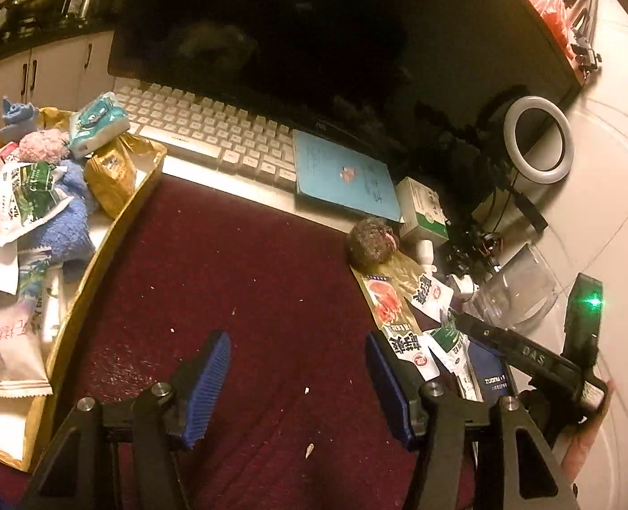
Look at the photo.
What distance is the point at (280, 492) from the camera at? Use m. Roughly is fine. Answer in a sentence. Along the camera's viewing axis, the point at (280, 492) is 0.12 meters out.
What distance is the point at (235, 231) from the camera at? Use m. Roughly is fine. Answer in a sentence. Along the camera's viewing axis, the point at (235, 231) is 0.25 meters out.
What distance is the point at (407, 211) from the camera at? Use m. Roughly is fine. Answer in a sentence. Along the camera's viewing axis, the point at (407, 211) is 0.39 meters out.
What distance is the point at (300, 183) from the camera at? Use m. Roughly is fine. Answer in a sentence. Along the camera's viewing axis, the point at (300, 183) is 0.32 meters out.
What distance is the point at (391, 275) from the camera at? Use m. Roughly is fine. Answer in a sentence. Along the camera's viewing axis, the point at (391, 275) is 0.32 meters out.
What distance is the point at (400, 221) from the camera at? Use m. Roughly is fine. Answer in a sentence. Along the camera's viewing axis, the point at (400, 221) is 0.38 meters out.
Give me the range from the camera to the point at (403, 90). Use m. Roughly is fine. Answer in a sentence. The depth of the point at (403, 90) is 0.35 meters.
how far is it the point at (407, 211) to the point at (300, 183)
Use m. Roughly is fine. Answer in a sentence. The point at (300, 183) lies at a distance from the point at (407, 211) of about 0.17 meters.
